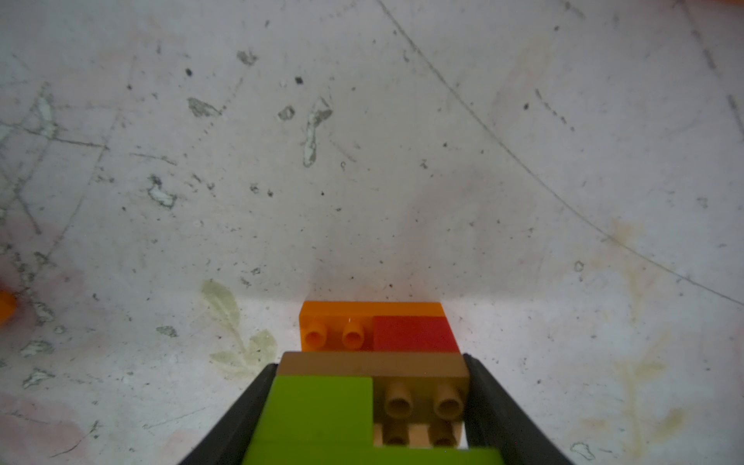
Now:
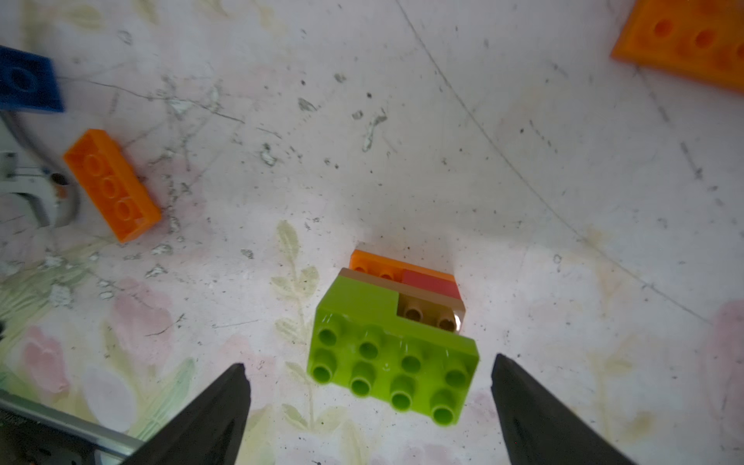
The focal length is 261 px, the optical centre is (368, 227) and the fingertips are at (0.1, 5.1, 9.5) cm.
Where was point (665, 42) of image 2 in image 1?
out of view
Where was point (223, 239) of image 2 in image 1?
[125, 319]
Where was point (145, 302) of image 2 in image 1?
[34, 418]
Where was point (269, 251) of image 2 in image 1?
[198, 322]
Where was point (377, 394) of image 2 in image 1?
out of view
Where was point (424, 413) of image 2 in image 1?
out of view
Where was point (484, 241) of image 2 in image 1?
[487, 261]
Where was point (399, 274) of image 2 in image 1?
[370, 330]
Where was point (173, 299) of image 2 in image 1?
[75, 407]
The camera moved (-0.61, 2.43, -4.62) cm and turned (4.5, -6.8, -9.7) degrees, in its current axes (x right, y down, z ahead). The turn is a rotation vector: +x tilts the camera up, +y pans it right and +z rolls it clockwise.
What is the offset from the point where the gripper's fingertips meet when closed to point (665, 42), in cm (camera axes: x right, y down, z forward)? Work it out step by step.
Match in image 1: out of view, so can't triangulate
Depth by eye ≈ 11.1 cm
Right of the camera ≈ 12.7 cm
Down from the camera ≈ -7.4 cm
From the fingertips = (right, down, depth) − fingertips = (12.7, -7.4, 11.1) − (0.1, 5.1, 9.5) = (12.6, -12.5, 1.6) cm
If I closed now, would that point be between the fingertips? no
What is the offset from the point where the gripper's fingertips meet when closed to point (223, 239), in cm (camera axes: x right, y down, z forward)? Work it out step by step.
Match in image 1: (125, 319)
Lens distortion: small
Corrected for the turn = (125, 319) rotated by (-4.5, 6.8, 9.7) degrees = (160, 295)
Shift in x = 160 − 223 = -63 px
Pixels from centre = 160 − 368 = -208 px
Depth = (focal length × move right − pixels from centre × move ahead) / shift = (261 × (-0.61) − (-208) × (-4.62)) / (-63) = (-159.21 − 960.96) / (-63) = -1120.17 / (-63) = 17.8 cm
Right of the camera = (x − centre x) × depth / focal length = (223 − 368) × 17.8 / 261 = -9.9 cm
Down from the camera = (y − centre y) × depth / focal length = (239 − 227) × 17.8 / 261 = 0.8 cm
From the fingertips = (right, down, depth) − fingertips = (-9.9, 0.8, 17.8) − (0.1, 5.1, 9.5) = (-10.0, -4.3, 8.3) cm
If I closed now, would that point be between the fingertips? no
